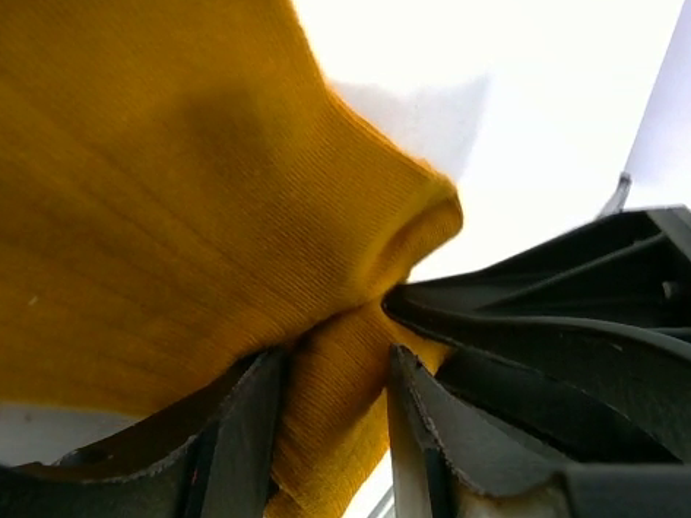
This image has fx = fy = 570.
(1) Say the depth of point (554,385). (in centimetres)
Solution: roughly 14.3 centimetres
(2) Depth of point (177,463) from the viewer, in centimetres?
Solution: roughly 7.1 centimetres
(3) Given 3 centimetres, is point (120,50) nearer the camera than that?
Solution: no
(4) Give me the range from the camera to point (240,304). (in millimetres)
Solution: roughly 125 millimetres
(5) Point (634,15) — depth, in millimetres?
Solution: roughly 321 millimetres
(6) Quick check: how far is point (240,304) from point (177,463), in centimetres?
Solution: roughly 5.7 centimetres
